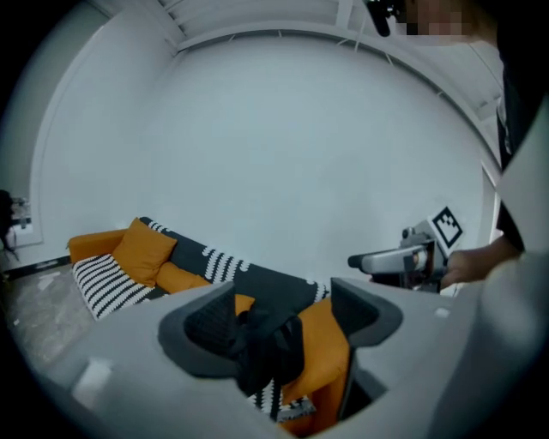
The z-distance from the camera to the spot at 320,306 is 562 millimeters.
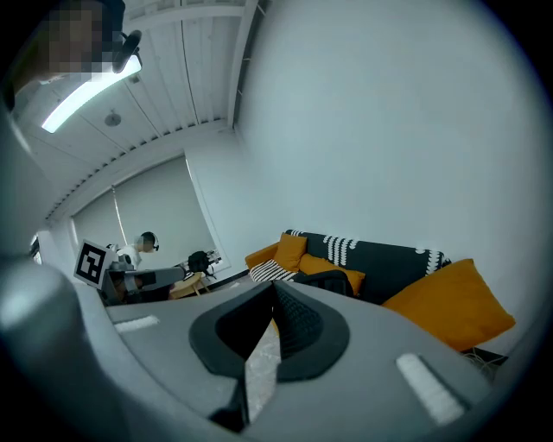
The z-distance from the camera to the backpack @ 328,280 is 355 millimeters.
